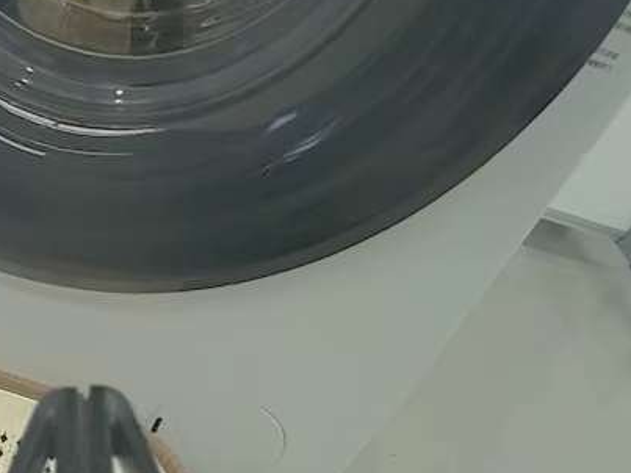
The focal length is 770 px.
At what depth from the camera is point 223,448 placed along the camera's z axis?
603 mm

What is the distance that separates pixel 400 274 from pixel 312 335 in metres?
0.07

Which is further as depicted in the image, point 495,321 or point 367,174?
point 495,321

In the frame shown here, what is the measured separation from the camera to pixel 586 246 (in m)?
1.44

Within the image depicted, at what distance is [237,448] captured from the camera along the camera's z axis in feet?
1.98

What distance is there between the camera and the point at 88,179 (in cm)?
42.9

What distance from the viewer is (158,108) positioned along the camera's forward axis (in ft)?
1.48

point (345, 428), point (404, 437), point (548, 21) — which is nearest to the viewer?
point (548, 21)

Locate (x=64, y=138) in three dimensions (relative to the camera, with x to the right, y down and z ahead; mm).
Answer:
(-142, -58, 431)

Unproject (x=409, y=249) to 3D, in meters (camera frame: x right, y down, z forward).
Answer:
(0.055, 0.010, 0.506)

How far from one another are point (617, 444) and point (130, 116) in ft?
2.53

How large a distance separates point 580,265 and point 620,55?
3.137 ft

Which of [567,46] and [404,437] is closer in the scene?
[567,46]

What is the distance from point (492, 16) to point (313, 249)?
145 millimetres

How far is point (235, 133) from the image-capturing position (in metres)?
0.44

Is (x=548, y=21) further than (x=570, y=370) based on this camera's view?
No

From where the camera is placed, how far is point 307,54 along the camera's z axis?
0.44 m

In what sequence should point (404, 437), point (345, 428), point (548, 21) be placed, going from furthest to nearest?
point (404, 437)
point (345, 428)
point (548, 21)

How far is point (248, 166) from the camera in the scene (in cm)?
43.4

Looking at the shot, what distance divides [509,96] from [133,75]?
20.0cm

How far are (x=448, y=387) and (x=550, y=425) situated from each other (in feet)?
0.41

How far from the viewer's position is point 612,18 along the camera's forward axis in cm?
39.6

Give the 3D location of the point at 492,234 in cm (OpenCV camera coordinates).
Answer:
(10.1, 0.1, 50.7)
